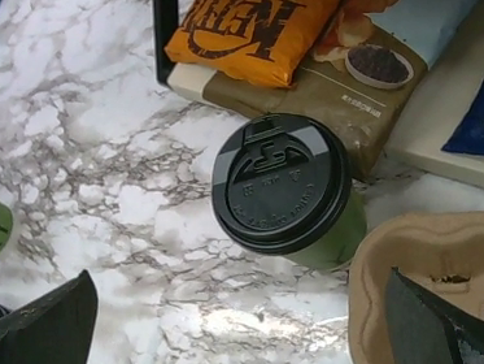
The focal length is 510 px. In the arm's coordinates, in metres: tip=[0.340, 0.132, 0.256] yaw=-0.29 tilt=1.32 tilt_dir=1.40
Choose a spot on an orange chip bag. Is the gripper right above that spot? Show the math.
Orange chip bag: pixel (260, 12)
Going straight down, the gripper lands at: (370, 363)
Offset right in the image ≈ -0.060 m
Offset up in the image ≈ 0.277 m
Image right, in the arm's axes = (cos(yaw), sin(yaw)) = (cos(-0.29), sin(-0.29)) = (0.958, -0.286)
Image up, in the arm's axes = (-sin(yaw), cos(yaw)) = (0.286, 0.958)
Move = offset right × image right + offset up × image up = -0.060 × (0.958, -0.286) + 0.277 × (0.286, 0.958) = (0.022, 0.283) m
Goal = tip + move = (0.340, 0.132) + (0.022, 0.283) = (0.362, 0.415) m
Length of the move = √(0.022² + 0.283²) = 0.284 m
Lined up (within 0.02 m)? 0.284 ≥ 0.02, so no
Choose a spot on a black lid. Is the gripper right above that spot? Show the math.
Black lid: pixel (283, 172)
Going straight down, the gripper lands at: (370, 363)
Offset right in the image ≈ -0.032 m
Offset up in the image ≈ 0.108 m
Image right, in the arm's axes = (cos(yaw), sin(yaw)) = (cos(-0.29), sin(-0.29)) = (0.958, -0.286)
Image up, in the arm's axes = (-sin(yaw), cos(yaw)) = (0.286, 0.958)
Move = offset right × image right + offset up × image up = -0.032 × (0.958, -0.286) + 0.108 × (0.286, 0.958) = (0.000, 0.113) m
Goal = tip + move = (0.340, 0.132) + (0.000, 0.113) = (0.340, 0.245) m
Length of the move = √(0.000² + 0.113²) = 0.113 m
Lined up (within 0.02 m)? 0.113 ≥ 0.02, so no
